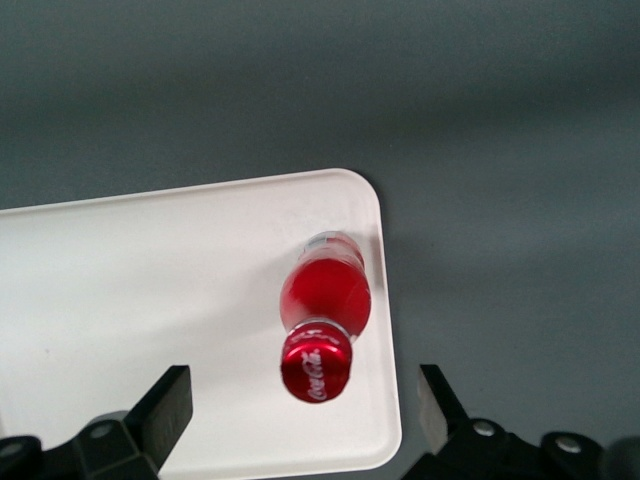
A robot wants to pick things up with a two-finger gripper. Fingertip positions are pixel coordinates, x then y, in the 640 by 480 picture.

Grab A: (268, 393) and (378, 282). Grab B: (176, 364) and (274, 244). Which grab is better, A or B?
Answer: A

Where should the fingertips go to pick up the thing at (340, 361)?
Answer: [[262, 334], [371, 343]]

